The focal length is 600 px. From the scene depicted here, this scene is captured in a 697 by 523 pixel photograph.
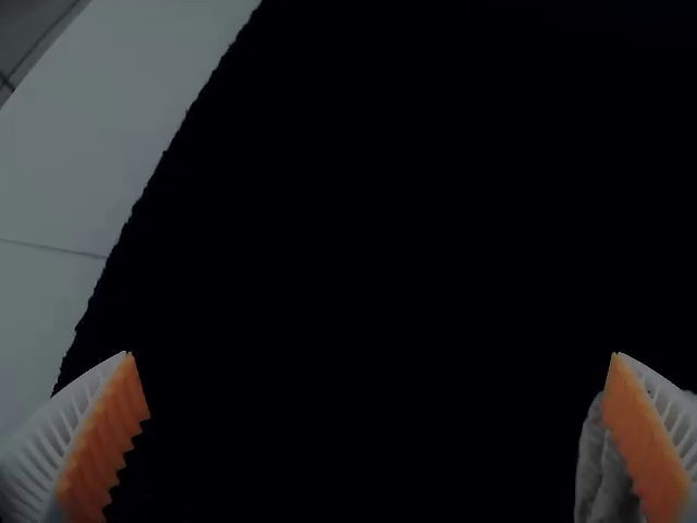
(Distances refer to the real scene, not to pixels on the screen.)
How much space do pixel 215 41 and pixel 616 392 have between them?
0.401m

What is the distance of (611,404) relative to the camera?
4.32 inches

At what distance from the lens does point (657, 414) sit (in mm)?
94

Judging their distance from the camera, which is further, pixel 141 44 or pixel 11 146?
pixel 141 44

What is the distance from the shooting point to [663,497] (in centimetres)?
8.5

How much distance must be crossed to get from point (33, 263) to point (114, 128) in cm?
11.2

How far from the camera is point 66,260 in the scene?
301 mm

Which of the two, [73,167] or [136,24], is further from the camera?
[136,24]

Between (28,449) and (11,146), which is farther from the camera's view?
(11,146)

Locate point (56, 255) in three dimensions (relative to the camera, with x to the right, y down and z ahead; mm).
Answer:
(-190, -10, 304)

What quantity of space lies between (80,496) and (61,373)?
0.616 feet

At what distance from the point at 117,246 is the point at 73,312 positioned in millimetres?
44

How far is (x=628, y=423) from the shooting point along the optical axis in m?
0.101

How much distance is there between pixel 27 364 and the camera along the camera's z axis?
26.4cm

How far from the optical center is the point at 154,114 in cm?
36.4

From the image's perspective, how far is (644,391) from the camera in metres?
0.099

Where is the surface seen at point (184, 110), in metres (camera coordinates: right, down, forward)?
(-0.129, -0.107, 0.365)

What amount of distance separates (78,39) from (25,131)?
0.120 meters

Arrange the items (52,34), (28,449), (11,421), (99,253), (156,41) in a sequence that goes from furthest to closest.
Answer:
(52,34), (156,41), (99,253), (11,421), (28,449)

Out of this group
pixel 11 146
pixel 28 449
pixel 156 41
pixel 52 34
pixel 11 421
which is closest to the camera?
pixel 28 449

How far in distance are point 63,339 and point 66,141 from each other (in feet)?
0.527

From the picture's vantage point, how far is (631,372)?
0.105 metres

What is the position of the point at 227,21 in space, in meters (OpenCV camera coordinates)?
(-0.122, -0.200, 0.427)
